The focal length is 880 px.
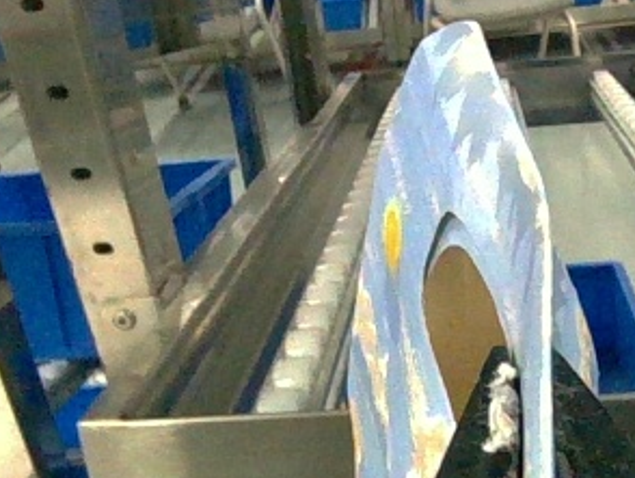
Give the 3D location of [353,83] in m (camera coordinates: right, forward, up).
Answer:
(0.051, 1.236, 0.225)

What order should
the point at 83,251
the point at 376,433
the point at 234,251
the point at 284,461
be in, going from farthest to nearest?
the point at 234,251, the point at 83,251, the point at 284,461, the point at 376,433

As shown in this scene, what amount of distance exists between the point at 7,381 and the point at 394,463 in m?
0.478

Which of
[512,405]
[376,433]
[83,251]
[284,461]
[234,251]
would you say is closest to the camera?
[512,405]

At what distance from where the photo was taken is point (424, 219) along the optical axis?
0.138 m

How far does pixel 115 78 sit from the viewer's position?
1.698 ft

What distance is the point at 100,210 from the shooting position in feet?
1.712

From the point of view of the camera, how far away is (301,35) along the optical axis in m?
1.125

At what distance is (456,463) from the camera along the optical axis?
0.248ft

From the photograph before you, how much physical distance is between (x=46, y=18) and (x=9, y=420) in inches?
10.61

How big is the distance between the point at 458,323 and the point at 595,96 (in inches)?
45.28

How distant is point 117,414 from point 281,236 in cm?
32.2

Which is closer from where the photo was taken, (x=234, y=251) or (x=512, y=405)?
(x=512, y=405)

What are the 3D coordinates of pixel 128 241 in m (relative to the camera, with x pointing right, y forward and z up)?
(-0.109, 0.531, 0.000)

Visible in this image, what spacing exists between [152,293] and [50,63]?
0.492ft

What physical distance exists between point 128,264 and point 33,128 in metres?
0.096

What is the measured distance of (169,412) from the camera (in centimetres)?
51.0

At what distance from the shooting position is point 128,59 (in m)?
0.535

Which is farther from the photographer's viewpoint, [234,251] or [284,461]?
[234,251]

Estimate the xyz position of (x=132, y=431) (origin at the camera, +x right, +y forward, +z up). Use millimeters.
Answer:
(-91, 461, -96)

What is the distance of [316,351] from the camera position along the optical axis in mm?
564

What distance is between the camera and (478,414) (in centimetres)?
8.1
